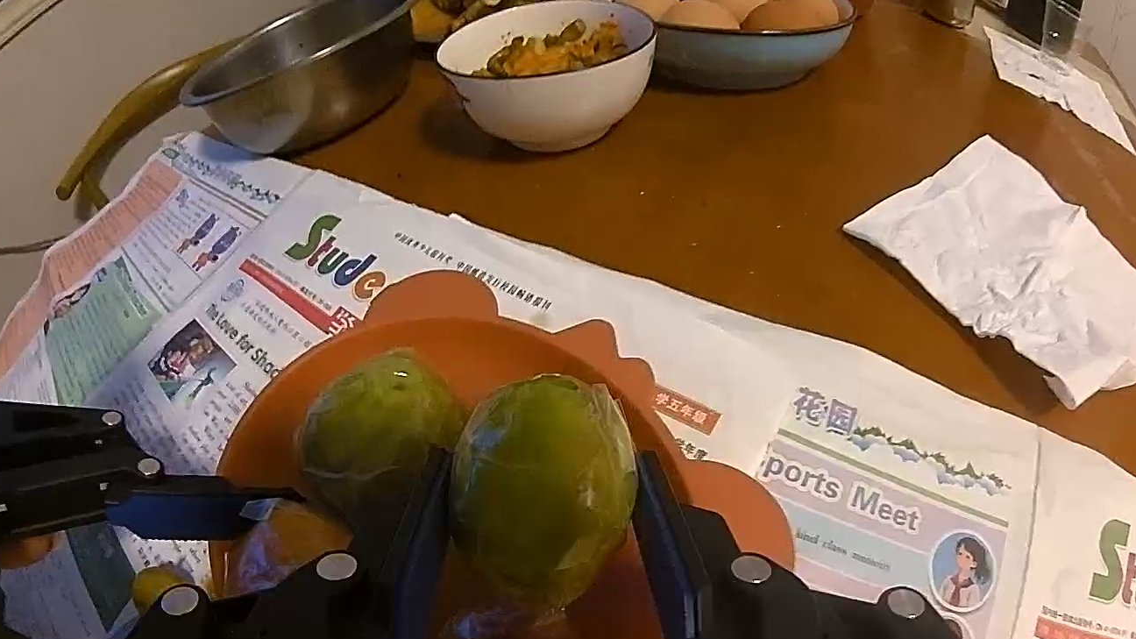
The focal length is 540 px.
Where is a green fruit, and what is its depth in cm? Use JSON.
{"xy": [546, 468], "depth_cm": 9.8}
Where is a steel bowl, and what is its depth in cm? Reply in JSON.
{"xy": [322, 68], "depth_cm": 26.7}
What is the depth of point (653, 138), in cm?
27.1
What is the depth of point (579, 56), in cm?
27.1
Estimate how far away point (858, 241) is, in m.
0.204
